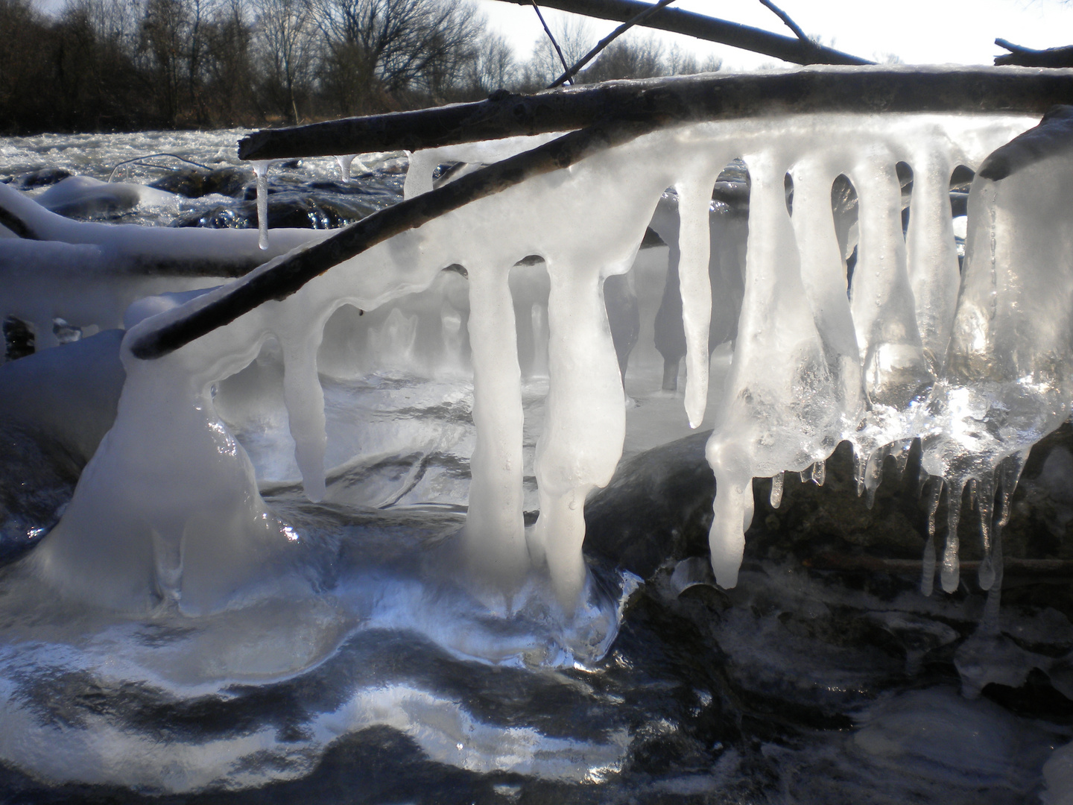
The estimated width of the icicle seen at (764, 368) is 9.2 cm.
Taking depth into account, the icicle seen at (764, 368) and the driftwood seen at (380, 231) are 39.1 cm apart.
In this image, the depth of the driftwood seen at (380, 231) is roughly 70.9 cm.
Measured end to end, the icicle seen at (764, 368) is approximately 42.1 cm.
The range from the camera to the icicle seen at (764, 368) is 76.0 cm.
